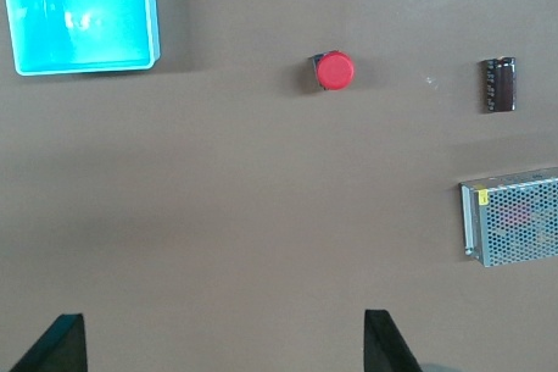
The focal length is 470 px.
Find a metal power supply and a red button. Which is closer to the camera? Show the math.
Metal power supply: at (517, 215), depth ≈ 56.0 cm
Red button: at (335, 66), depth ≈ 48.5 cm
Comparison: 48.5 < 56.0
Closer to the camera: red button
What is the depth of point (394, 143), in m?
0.576
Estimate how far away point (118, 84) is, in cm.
55.8
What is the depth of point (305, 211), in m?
0.591
